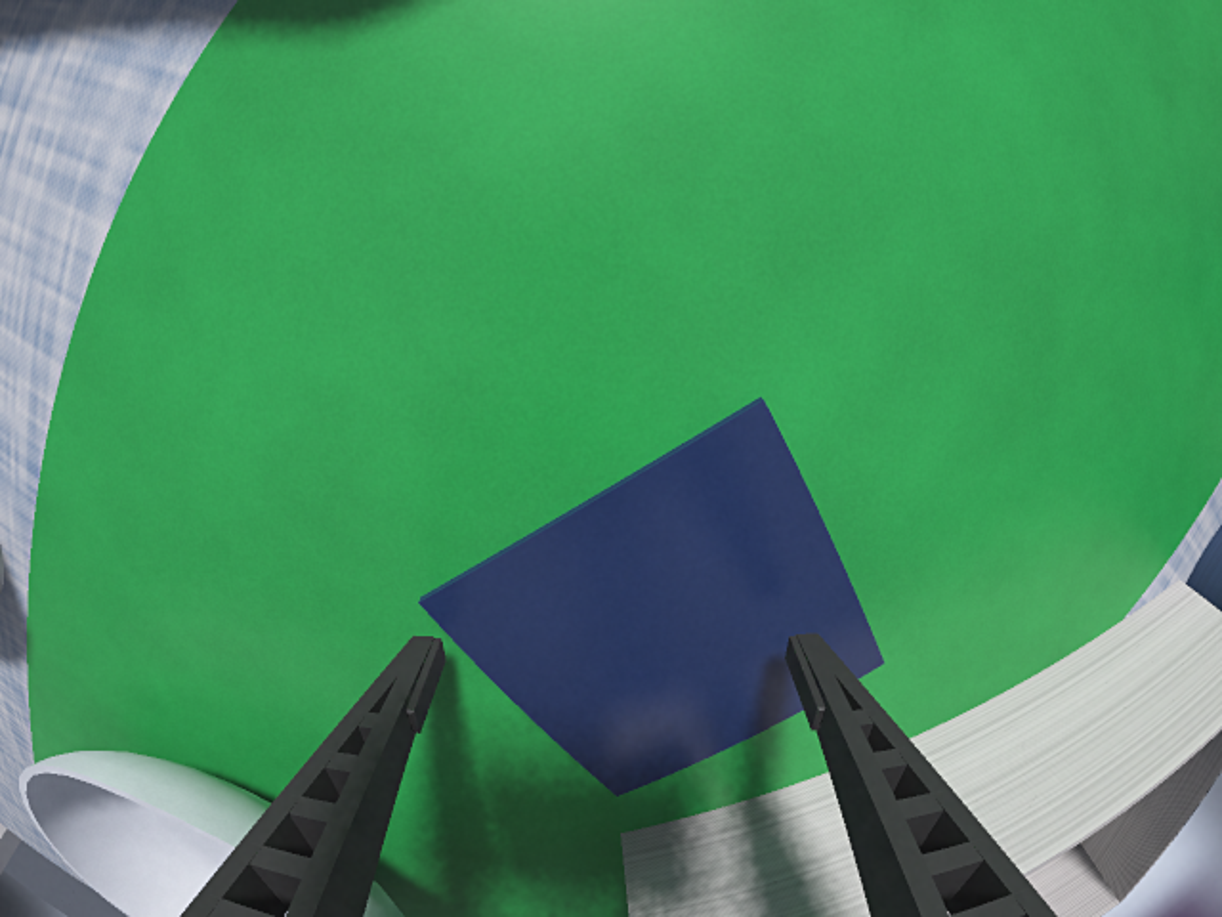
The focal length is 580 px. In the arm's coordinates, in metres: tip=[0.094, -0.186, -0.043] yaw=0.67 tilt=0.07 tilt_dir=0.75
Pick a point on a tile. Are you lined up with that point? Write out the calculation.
Tile: pixel (663, 606)
Where the gripper would land: (612, 628)
Gap right in the picture ≈ 0.010 m
Gap up in the picture ≈ 0.005 m
Picture right, in the arm's axes = (cos(yaw), sin(yaw)) = (cos(0.67), sin(0.67)) = (0.784, 0.621)
Picture up, in the arm's axes = (-sin(yaw), cos(yaw)) = (-0.621, 0.784)
Move = gap right × picture right + gap up × picture up = 0.010 × (0.784, 0.621) + 0.005 × (-0.621, 0.784) = (0.005, 0.010) m
Target = tip + move = (0.094, -0.186) + (0.005, 0.010) = (0.099, -0.176) m
Length of the move = √(0.005² + 0.010²) = 0.011 m
Lined up (within 0.02 m)? 0.011 < 0.02, so yes
